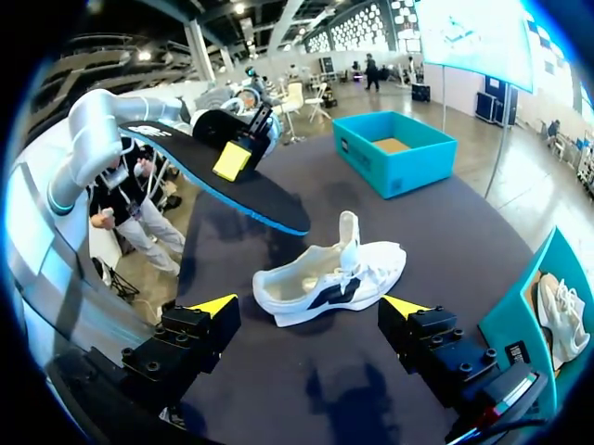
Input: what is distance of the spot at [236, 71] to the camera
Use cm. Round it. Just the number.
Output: 428
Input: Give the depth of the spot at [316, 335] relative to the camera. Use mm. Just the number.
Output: 320
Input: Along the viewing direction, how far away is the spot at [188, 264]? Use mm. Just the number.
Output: 500
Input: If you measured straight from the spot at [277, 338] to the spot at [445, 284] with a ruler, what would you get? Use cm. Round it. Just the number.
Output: 36
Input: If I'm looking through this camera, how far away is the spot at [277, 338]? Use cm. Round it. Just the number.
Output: 33
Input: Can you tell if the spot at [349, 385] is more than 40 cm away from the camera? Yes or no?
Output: no
